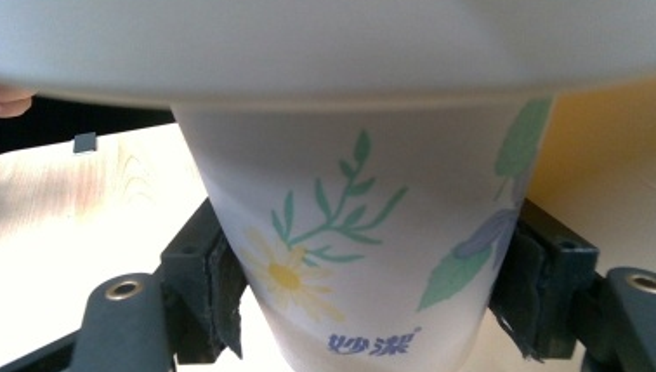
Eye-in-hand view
[request] In this picture, how far from the camera is the spot at x=45, y=244? I need it in cm. Tell me briefly.
[reply] About 26.4 centimetres from the camera.
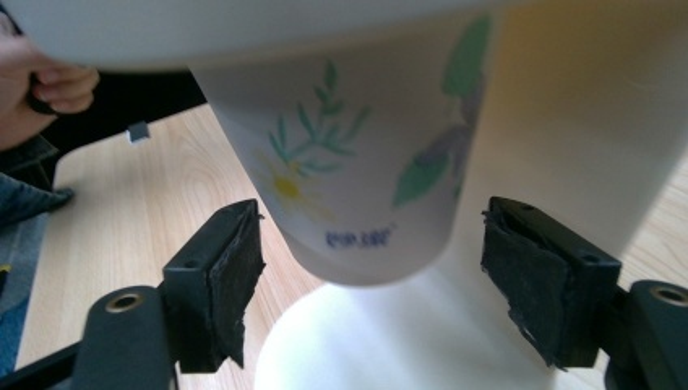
[request] In this picture, how far from the camera is the lowest cup @ x=341, y=171? I need it in cm. Tell me briefly.
[reply] About 6.4 centimetres from the camera.
